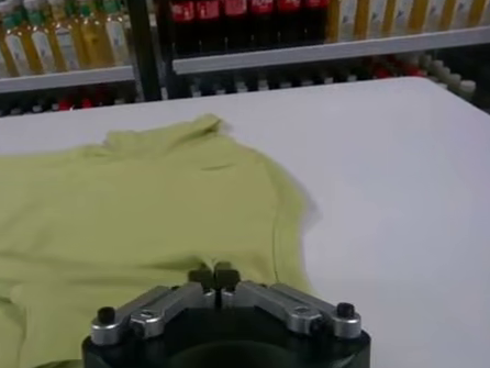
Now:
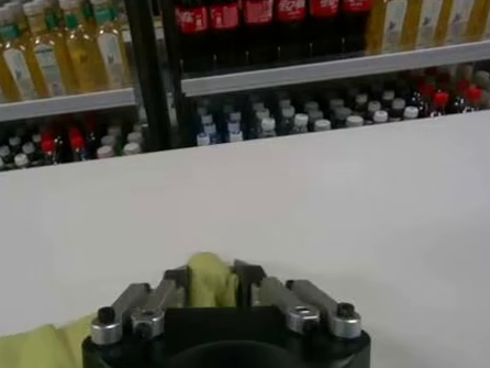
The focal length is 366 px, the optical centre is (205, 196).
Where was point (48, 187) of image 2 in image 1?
[65, 123]
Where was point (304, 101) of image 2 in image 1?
[280, 81]
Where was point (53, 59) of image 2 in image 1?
[70, 41]
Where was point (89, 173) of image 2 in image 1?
[91, 115]
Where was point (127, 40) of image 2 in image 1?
[128, 26]
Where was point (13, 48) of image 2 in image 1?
[39, 31]
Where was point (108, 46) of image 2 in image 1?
[114, 31]
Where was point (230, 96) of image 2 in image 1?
[217, 75]
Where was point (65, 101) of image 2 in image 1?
[79, 75]
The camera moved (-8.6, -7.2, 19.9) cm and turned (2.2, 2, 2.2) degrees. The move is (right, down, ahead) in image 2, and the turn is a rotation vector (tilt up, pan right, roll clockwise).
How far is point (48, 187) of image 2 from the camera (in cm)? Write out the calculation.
Same point in image 1: (65, 123)
Lens distortion: small
Without the rotation = (65, 123) rotated by (-2.2, -2, -2.2) degrees = (49, 142)
Shift in y = 142 - 187 = -45 px
Pixels from centre = 142 - 196 = -54 px
Depth = (focal length * move down - pixels from centre * move ahead) / shift = (366 * (-7.2) - (-54) * 19.9) / (-45) = (-2635.2 - (-1074.6)) / (-45) = -1560.6 / (-45) = 34.7 cm
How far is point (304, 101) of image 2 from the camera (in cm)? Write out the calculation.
Same point in image 1: (280, 81)
Lens distortion: small
Without the rotation = (280, 81) rotated by (-2.2, -2, -2.2) degrees = (262, 94)
Shift in x = 262 - 304 = -42 px
Pixels from centre = 262 - 205 = 57 px
Depth = (focal length * move right - pixels from centre * move ahead) / shift = (366 * (-8.6) - 57 * 19.9) / (-42) = (-3147.6 - 1134.3) / (-42) = -4281.9 / (-42) = 101.9 cm
